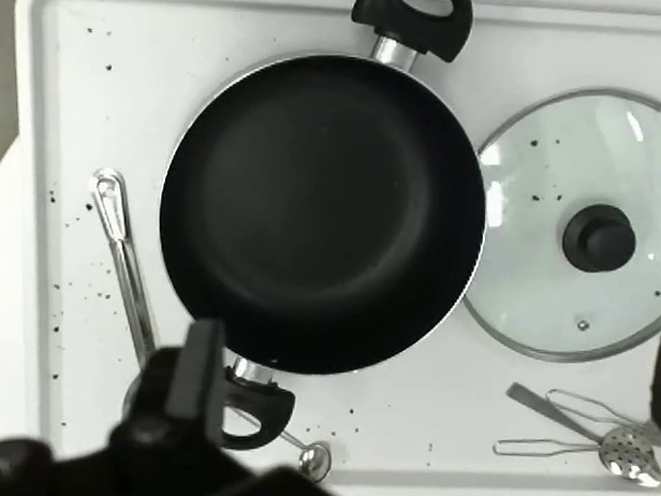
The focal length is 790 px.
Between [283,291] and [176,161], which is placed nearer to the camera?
[176,161]

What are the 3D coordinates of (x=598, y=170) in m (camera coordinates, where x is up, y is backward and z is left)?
(0.068, -0.707, -0.234)

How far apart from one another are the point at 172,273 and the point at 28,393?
0.213 meters

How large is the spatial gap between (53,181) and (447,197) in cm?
34.1

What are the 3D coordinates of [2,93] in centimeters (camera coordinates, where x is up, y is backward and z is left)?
(27.5, -138.2, 58.6)

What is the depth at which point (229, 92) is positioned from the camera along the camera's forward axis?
0.600 m

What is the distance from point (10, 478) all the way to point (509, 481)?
0.748 metres

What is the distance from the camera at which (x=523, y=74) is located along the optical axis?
683 millimetres

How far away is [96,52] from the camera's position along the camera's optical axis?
64.5 centimetres

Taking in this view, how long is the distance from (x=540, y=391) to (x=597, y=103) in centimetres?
27.3

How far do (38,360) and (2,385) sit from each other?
6.0cm

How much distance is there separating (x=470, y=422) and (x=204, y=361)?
2.176ft

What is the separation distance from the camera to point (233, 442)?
2.276 feet

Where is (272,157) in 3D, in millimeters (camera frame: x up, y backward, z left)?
(78, -679, 51)

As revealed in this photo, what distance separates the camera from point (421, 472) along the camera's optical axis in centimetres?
77.5

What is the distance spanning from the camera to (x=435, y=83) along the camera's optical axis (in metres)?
0.678

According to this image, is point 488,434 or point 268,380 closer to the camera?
point 268,380

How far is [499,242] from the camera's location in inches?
28.17

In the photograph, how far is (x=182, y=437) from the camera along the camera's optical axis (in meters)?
0.113

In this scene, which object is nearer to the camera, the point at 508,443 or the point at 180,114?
the point at 180,114

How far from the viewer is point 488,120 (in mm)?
690
